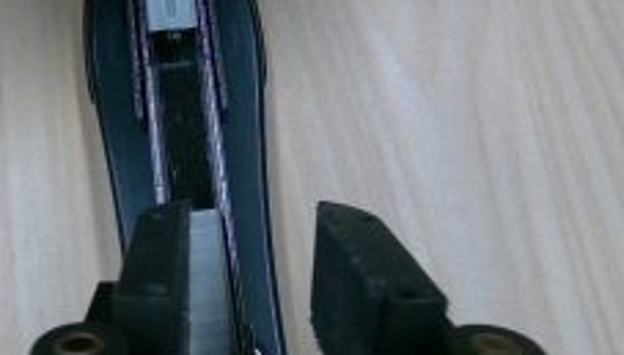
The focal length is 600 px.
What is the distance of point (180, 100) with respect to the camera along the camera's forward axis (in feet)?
0.461

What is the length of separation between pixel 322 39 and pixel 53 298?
0.380ft

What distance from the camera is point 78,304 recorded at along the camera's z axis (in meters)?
0.159

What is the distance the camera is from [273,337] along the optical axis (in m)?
0.151

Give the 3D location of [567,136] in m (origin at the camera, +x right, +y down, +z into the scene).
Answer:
(0.077, -0.012, 0.201)

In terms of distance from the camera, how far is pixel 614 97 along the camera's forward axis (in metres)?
0.208

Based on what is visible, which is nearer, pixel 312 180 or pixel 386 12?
pixel 312 180

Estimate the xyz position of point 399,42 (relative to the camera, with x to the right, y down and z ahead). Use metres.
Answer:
(0.027, -0.043, 0.202)

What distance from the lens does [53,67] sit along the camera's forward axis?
0.590ft

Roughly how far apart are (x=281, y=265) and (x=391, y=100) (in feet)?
0.207

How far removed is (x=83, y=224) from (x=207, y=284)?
0.059 metres

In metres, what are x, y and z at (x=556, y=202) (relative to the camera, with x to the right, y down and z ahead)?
(0.071, 0.008, 0.193)

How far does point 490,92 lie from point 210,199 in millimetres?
107

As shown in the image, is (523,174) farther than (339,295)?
Yes

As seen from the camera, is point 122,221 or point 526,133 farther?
point 526,133

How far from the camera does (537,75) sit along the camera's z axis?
20.6 cm

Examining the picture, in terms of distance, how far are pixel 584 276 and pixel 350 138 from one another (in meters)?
0.078

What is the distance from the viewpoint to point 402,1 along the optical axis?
20.7 cm

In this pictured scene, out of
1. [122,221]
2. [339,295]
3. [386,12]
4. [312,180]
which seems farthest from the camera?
[386,12]

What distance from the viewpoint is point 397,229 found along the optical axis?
18.2 centimetres

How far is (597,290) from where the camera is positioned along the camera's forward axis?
187 mm

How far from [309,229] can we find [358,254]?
0.095m

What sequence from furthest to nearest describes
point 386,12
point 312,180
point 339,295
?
1. point 386,12
2. point 312,180
3. point 339,295
